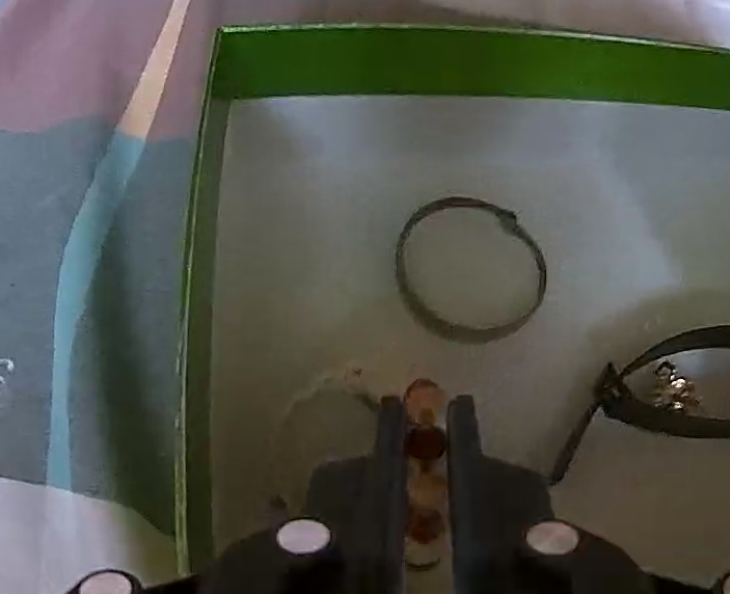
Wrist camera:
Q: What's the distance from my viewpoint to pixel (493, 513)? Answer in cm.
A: 8.7 cm or so.
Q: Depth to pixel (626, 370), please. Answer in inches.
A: Close to 8.3 in.
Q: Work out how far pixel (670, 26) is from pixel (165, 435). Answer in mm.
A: About 347 mm.
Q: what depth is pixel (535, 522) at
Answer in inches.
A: 3.3 in.
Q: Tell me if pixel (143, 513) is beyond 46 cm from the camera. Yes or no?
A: no
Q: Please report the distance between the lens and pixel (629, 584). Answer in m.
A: Estimated at 0.067 m.
